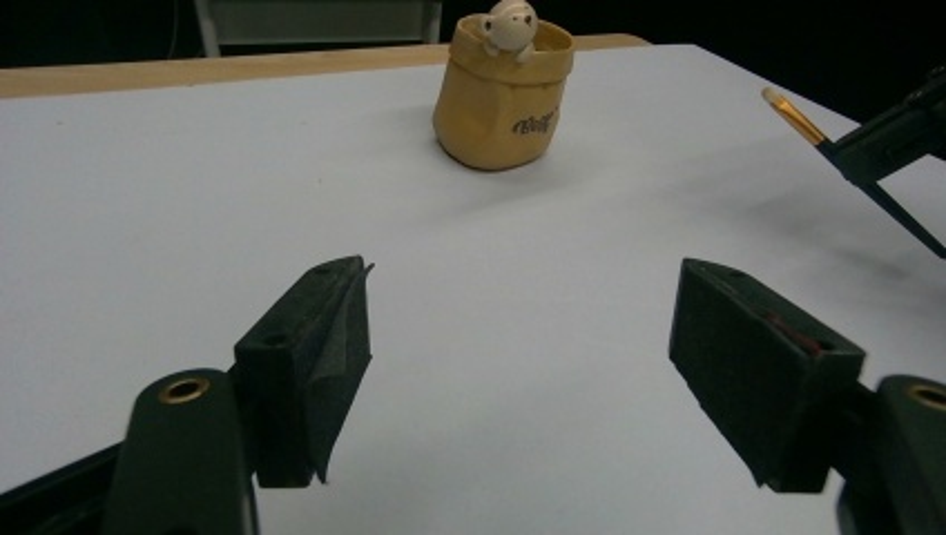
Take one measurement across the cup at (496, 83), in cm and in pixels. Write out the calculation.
True size ≈ 7.3 cm
Edge pixels: (448, 71), (560, 100)
Apparent size = √((560 − 448)² + (100 − 71)²) = 116 px
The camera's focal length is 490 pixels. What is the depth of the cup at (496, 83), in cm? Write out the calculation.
Distance = focal length × true size ÷ apparent size = 490 × 7.3 ÷ 116 = 30.8 cm
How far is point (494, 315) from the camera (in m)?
0.230
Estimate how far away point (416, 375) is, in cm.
19.8
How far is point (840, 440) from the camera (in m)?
0.068
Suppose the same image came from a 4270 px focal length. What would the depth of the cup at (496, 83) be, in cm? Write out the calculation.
Distance = focal length × true size ÷ apparent size = 4270 × 7.3 ÷ 116 = 268.7 cm
